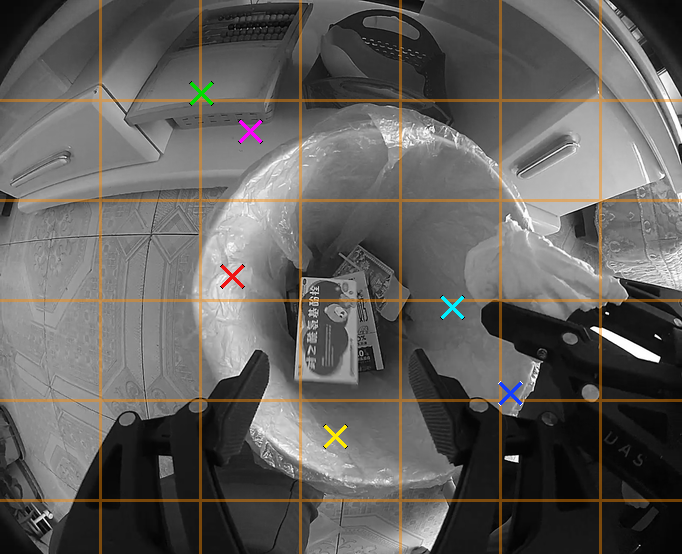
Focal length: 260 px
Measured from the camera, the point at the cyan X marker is 26.0 centimeters away.
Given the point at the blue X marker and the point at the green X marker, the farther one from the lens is the point at the green X marker.
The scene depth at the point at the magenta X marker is 33.1 centimeters.
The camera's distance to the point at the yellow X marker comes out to 18.0 centimeters.
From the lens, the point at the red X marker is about 15.7 centimeters away.
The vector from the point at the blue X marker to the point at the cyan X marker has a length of 11.9 centimeters.
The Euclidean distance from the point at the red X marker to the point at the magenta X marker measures 29.6 centimeters.
